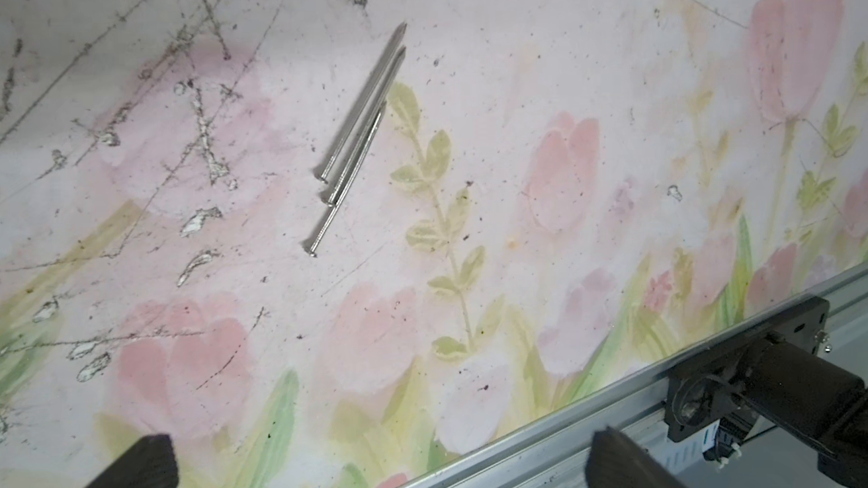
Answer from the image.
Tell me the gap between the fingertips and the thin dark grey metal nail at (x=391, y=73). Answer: Around 15.0 centimeters
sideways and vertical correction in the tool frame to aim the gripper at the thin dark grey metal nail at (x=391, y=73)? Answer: 0.5 centimeters right, then 4.8 centimeters up
